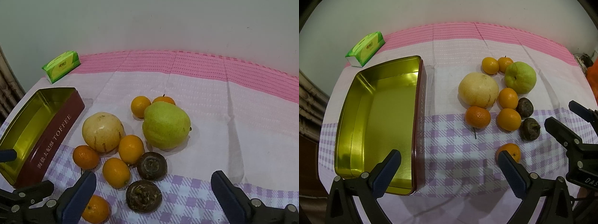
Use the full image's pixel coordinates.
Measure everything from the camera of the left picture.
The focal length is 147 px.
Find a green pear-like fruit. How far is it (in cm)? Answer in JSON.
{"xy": [166, 125], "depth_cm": 17.3}
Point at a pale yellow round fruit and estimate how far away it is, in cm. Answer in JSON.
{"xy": [103, 131], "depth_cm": 19.0}
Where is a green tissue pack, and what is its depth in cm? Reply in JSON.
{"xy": [61, 66], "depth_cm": 39.5}
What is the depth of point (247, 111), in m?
0.24
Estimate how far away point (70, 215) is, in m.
0.06
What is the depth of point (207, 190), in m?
0.17
